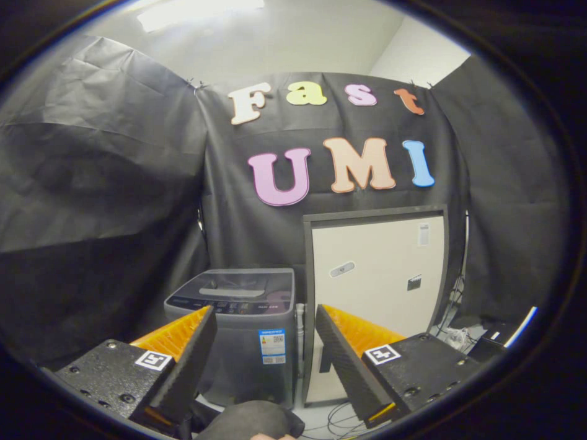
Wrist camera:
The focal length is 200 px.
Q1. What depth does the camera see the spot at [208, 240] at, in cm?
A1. 63

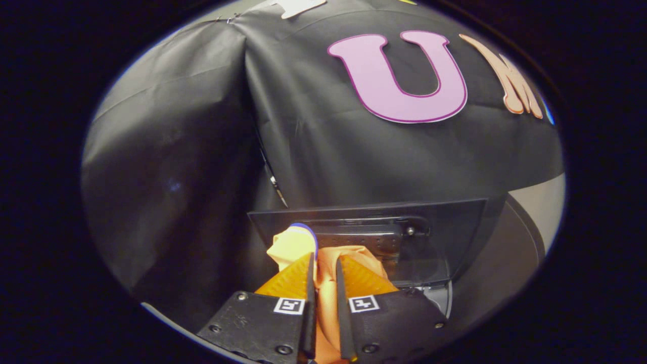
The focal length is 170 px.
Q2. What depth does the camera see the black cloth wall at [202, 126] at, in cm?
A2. 22

